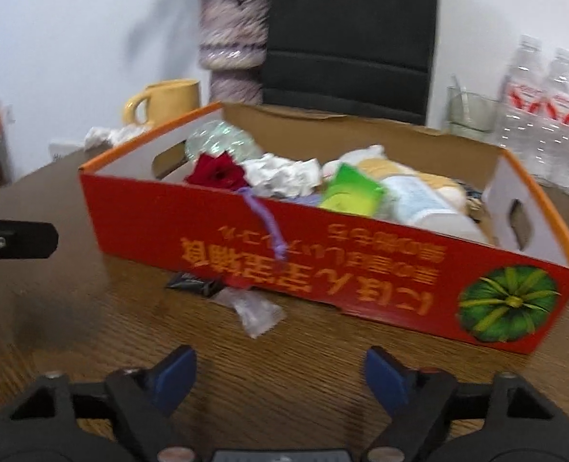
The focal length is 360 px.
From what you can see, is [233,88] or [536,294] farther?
[233,88]

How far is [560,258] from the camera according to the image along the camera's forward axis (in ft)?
0.556

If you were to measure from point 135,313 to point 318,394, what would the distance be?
12.2 cm

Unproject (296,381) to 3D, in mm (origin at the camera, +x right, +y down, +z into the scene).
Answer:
(6, 76, 169)

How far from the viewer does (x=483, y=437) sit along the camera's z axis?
0.172 ft

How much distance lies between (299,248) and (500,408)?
0.138 metres

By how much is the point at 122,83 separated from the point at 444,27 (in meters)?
0.774

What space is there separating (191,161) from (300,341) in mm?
212

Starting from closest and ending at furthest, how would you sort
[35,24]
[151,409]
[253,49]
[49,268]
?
1. [151,409]
2. [49,268]
3. [253,49]
4. [35,24]

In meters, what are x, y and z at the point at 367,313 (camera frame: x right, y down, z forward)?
(0.049, 0.048, 0.202)

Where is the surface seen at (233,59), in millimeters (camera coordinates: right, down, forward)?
(-83, -286, 541)

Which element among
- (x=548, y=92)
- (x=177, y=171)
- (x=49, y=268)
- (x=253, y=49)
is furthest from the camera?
(x=253, y=49)

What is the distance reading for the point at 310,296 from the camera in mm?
209

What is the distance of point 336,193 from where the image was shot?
9.13 inches

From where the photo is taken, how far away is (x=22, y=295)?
0.211 m

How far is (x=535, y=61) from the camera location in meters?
0.396

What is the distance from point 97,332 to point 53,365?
3.6 centimetres

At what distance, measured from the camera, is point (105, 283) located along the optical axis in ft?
0.749

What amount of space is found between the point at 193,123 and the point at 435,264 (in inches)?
11.21

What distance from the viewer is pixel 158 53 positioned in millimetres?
738

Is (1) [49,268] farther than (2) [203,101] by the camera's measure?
No

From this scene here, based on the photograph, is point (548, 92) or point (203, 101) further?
point (203, 101)

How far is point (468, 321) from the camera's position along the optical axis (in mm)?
180
